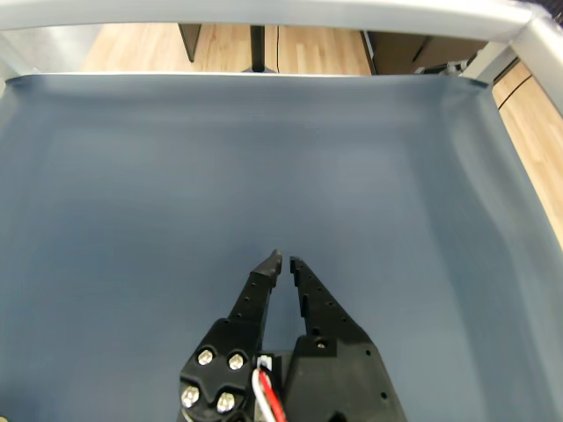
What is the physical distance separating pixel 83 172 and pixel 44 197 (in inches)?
1.53

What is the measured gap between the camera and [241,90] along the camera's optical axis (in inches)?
9.71

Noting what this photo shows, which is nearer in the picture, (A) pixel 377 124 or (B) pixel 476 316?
(B) pixel 476 316

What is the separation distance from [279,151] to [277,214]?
6.8 cm

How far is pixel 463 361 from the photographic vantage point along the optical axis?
0.545ft

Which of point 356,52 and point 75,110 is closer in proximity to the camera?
point 75,110

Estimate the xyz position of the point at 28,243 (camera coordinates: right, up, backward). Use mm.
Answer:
(-214, -29, -184)

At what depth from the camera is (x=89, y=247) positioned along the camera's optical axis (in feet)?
0.610

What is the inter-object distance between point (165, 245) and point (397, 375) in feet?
0.688

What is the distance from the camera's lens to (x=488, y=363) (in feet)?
0.542

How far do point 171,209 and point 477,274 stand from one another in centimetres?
28.1

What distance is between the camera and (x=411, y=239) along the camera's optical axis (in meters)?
0.198

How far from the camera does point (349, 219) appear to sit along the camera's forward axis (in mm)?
202

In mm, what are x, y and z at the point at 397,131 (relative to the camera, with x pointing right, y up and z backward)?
(134, 87, -238)

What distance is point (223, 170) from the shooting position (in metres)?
0.214

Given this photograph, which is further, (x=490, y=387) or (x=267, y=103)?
(x=267, y=103)

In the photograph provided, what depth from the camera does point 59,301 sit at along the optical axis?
0.559 feet
